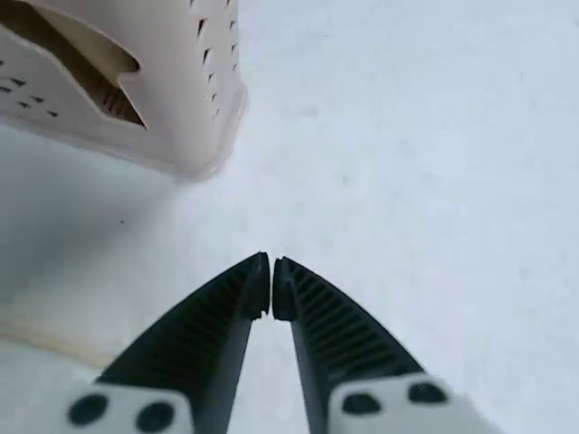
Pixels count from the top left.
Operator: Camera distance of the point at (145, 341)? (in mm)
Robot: 94 mm from the camera.
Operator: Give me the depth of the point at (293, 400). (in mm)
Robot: Around 215 mm.
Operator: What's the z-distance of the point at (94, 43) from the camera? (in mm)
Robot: Looks like 136 mm.
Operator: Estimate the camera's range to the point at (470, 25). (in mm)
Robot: Maybe 277 mm.
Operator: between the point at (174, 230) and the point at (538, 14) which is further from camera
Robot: The point at (538, 14), by depth.
